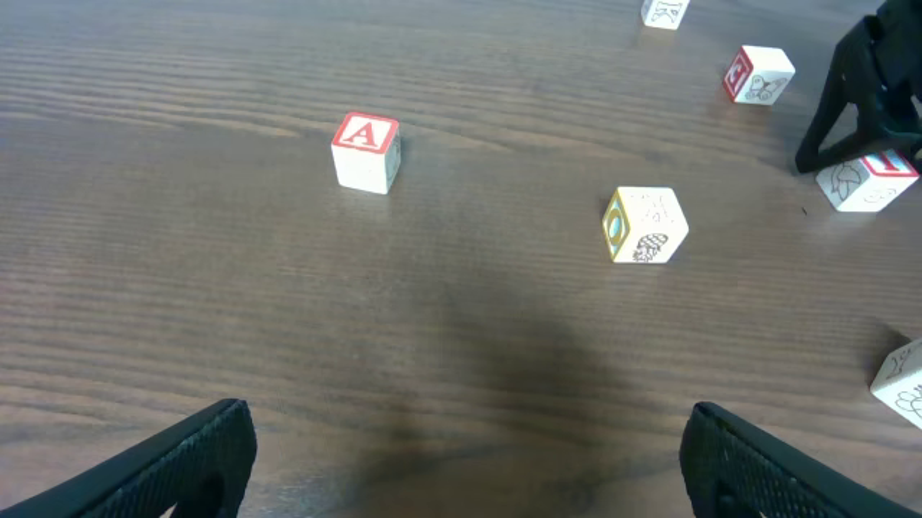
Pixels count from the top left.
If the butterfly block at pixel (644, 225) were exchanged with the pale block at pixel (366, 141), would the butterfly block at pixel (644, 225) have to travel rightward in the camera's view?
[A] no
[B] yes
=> A
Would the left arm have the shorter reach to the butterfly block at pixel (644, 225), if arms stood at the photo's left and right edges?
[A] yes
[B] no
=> B
